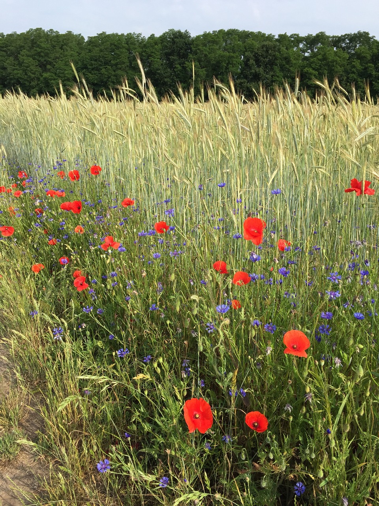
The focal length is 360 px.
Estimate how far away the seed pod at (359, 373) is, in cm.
95.8
